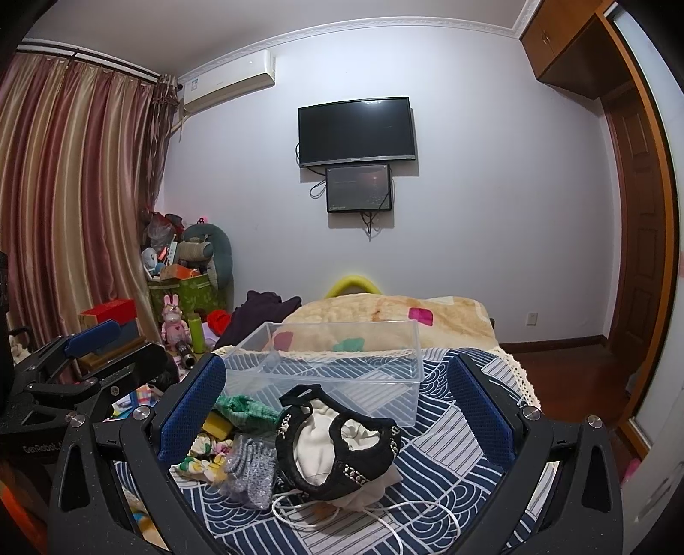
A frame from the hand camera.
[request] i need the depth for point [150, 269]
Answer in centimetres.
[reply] I'd estimate 155.1 cm.
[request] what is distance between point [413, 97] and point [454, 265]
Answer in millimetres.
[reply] About 1141 mm.
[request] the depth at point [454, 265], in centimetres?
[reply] Roughly 157.1 cm.
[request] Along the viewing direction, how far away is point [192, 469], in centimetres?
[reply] Depth: 18.7 cm.
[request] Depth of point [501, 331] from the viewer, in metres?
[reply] I'd estimate 1.580 m.
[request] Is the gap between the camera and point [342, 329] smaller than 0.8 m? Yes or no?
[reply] Yes.
